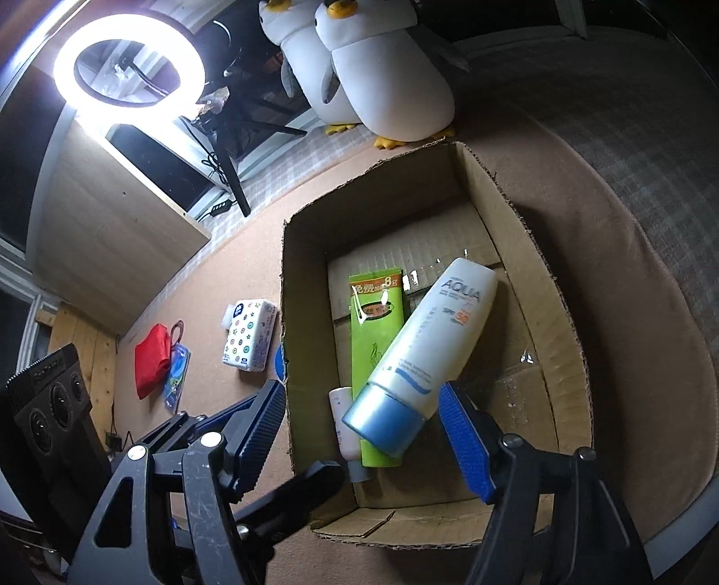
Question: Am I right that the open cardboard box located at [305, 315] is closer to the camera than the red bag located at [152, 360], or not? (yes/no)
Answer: Yes

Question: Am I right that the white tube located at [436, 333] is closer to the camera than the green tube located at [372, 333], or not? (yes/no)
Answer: Yes

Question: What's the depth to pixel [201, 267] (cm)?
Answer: The camera is 44.6 cm from pixel [201, 267].

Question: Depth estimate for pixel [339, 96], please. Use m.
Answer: Around 0.272 m.

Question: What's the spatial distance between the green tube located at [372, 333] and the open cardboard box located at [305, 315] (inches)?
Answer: Close to 2.2 in.

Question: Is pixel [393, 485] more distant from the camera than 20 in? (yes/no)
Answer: No

